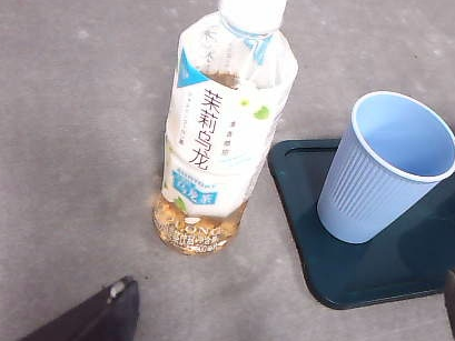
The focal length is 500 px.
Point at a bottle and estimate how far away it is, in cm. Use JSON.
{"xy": [236, 69], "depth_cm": 24.6}
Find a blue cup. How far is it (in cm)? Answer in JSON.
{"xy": [397, 149], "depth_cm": 40.4}
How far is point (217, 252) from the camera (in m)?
0.376
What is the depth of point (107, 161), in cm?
39.5
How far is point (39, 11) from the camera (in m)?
0.472
